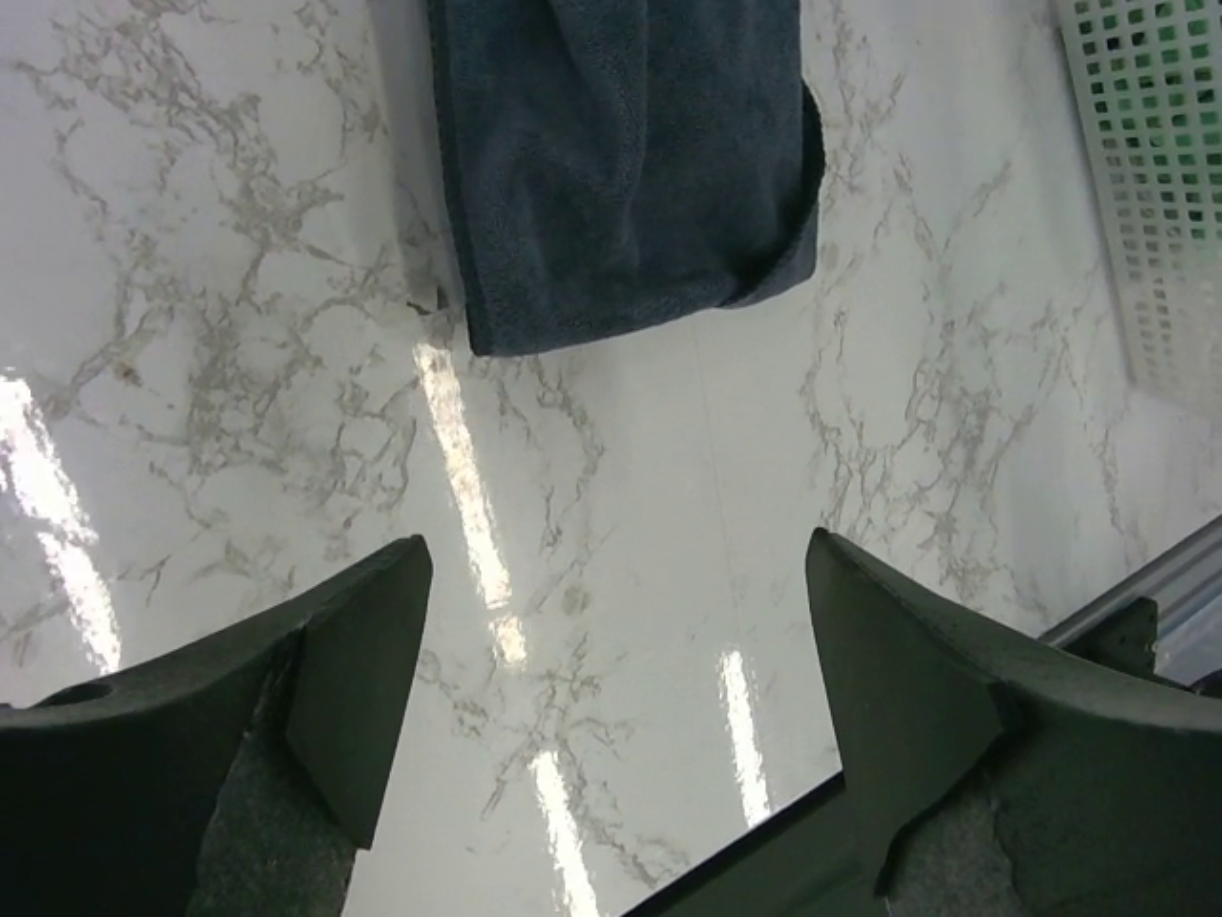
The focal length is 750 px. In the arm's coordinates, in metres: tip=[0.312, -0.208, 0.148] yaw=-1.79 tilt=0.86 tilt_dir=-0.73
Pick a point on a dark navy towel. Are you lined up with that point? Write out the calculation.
Dark navy towel: pixel (634, 144)
Where the gripper would land if lowered vertically: (425, 461)
Error right in the image ≈ 0.056 m
Error up in the image ≈ 0.103 m
Image right, in the arm's axes = (cos(yaw), sin(yaw)) = (cos(-1.79), sin(-1.79)) = (-0.217, -0.976)
Image up, in the arm's axes = (-sin(yaw), cos(yaw)) = (0.976, -0.217)
Move = error right × image right + error up × image up = 0.056 × (-0.217, -0.976) + 0.103 × (0.976, -0.217) = (0.088, -0.077) m
New position = tip + move = (0.312, -0.208) + (0.088, -0.077) = (0.400, -0.285) m
Length of the move = √(0.088² + (-0.077)²) = 0.117 m
Lined up (within 0.02 m)? 0.117 ≥ 0.02, so no
